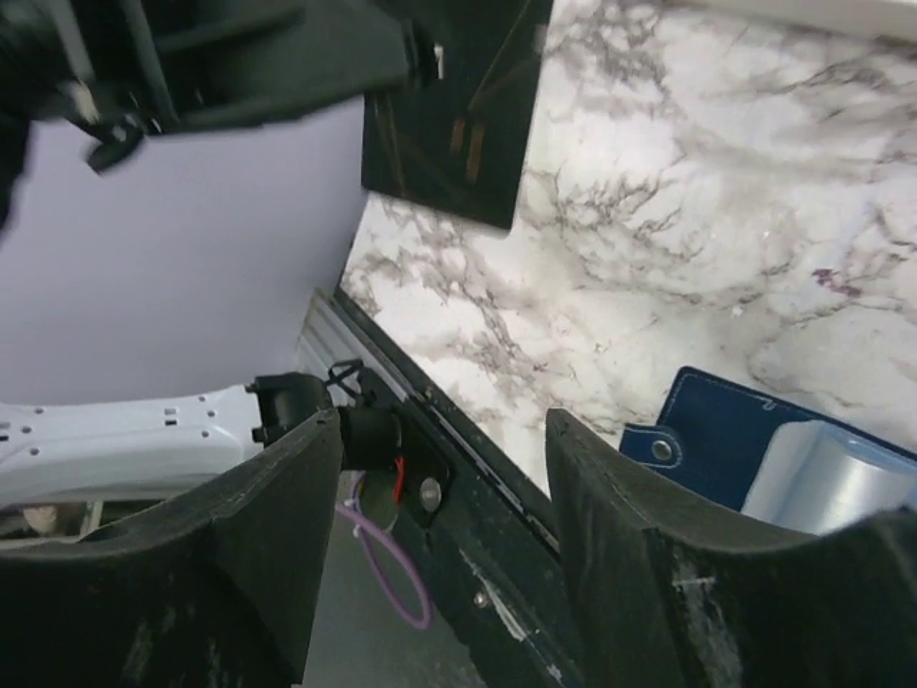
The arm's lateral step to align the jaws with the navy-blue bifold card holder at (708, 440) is 5.1 inches to the right.
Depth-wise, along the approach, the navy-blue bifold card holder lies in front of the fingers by 2.5 inches.
